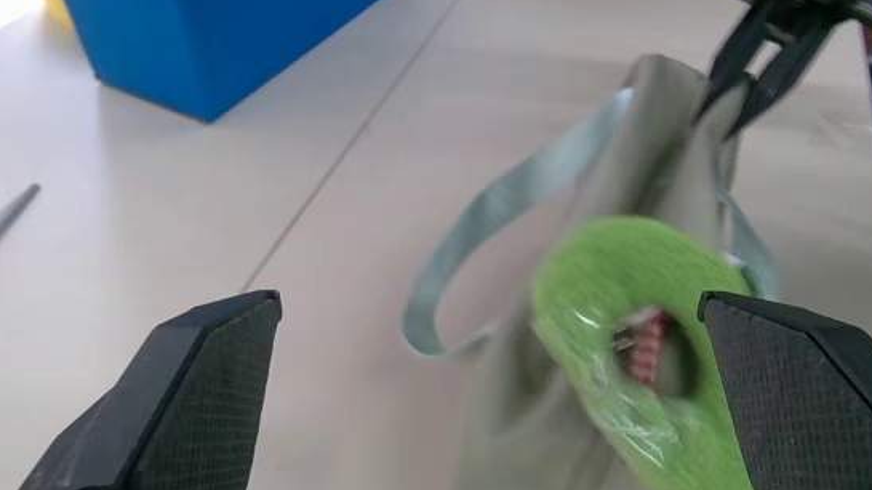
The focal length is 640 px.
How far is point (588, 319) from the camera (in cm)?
16.9
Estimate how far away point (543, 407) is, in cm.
19.0
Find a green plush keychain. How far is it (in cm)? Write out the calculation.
Position in the image: (620, 266)
Opposite edges: (638, 219), (646, 484)
Size in the image = sqrt((646 - 638)^2 + (484 - 219)^2) = 265 px
True size: about 6.9 cm
Distance = focal length * true size / size in the image = 640 * 6.9 / 265 = 16.7 cm
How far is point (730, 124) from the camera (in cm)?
26.7
